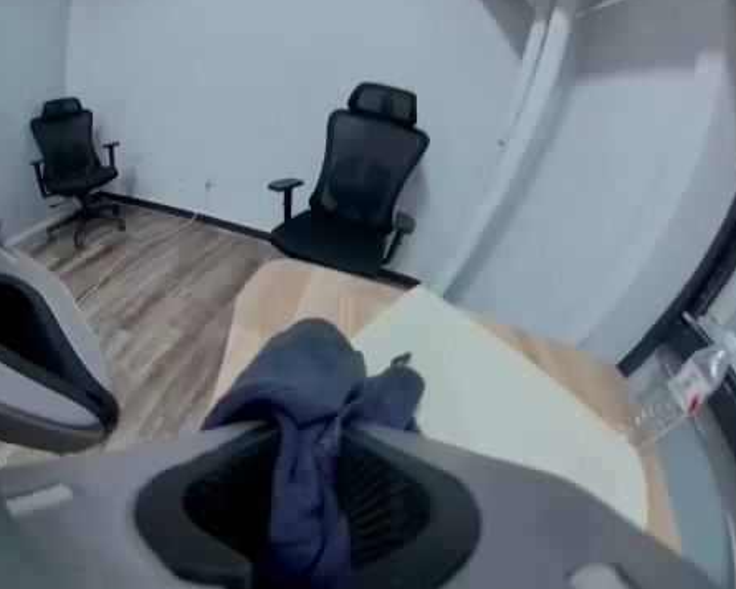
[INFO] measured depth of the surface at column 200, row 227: 1.659m
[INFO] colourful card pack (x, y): Not in view
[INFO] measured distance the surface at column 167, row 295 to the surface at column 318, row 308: 1.327m
